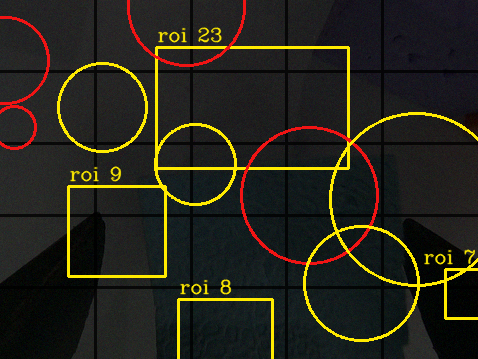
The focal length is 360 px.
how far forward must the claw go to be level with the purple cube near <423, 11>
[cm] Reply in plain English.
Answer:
0.6 cm in the pointing direction.
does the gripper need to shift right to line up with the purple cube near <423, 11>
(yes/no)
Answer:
yes
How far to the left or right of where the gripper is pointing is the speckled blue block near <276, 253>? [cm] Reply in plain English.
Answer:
From here, 0.4 cm right.
